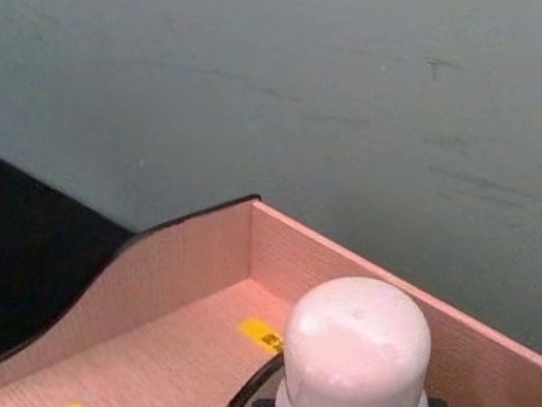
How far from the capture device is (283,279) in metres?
0.33

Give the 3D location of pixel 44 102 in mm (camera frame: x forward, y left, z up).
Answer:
(612, 233, 104)

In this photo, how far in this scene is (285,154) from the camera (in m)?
0.41

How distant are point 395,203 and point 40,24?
0.40m

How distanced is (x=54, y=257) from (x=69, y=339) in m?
0.26

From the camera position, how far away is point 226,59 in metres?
0.41

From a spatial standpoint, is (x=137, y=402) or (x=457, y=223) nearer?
(x=137, y=402)

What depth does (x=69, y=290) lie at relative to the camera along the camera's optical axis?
1.582 feet

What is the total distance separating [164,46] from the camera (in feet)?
1.50

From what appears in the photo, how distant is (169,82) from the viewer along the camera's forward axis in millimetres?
467

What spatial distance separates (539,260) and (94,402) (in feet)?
0.80

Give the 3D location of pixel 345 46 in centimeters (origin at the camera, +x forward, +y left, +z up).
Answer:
(34.3, -4.6, 9.5)

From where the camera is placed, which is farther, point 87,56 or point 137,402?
point 87,56

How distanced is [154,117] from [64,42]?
130 millimetres

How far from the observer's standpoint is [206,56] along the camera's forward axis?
16.88 inches

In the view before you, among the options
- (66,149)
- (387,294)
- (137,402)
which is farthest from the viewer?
(66,149)

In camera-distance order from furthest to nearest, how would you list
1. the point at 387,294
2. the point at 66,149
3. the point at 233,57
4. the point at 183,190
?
the point at 66,149 > the point at 183,190 > the point at 233,57 > the point at 387,294

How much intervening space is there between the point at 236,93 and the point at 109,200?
23.7 cm

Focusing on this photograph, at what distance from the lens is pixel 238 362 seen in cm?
28.8

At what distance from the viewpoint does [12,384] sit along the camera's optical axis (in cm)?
26.9

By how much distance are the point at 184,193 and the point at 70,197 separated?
19.5cm

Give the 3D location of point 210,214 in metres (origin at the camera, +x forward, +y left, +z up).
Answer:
(0.316, 0.033, -0.007)
